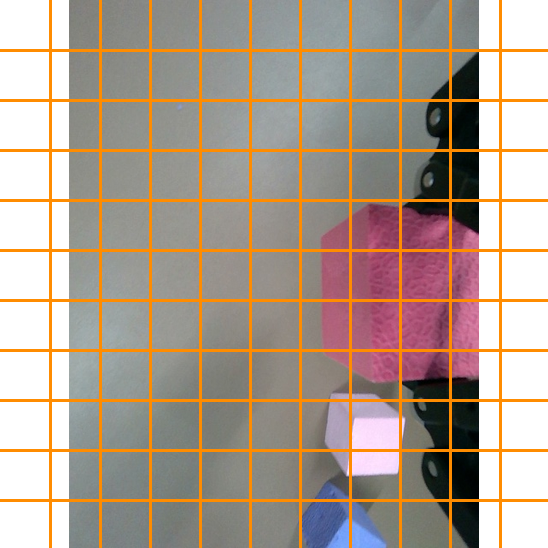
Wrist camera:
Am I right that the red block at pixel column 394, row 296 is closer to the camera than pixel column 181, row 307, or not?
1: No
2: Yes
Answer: 2
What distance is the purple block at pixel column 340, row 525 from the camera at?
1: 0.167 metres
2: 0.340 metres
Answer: 2
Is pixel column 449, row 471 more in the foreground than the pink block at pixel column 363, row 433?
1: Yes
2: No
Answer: 1
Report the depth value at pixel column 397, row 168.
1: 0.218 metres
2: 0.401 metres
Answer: 2
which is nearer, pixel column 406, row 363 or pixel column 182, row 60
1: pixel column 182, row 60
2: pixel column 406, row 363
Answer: 2
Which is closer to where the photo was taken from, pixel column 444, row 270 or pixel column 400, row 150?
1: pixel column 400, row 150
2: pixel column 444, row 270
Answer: 2
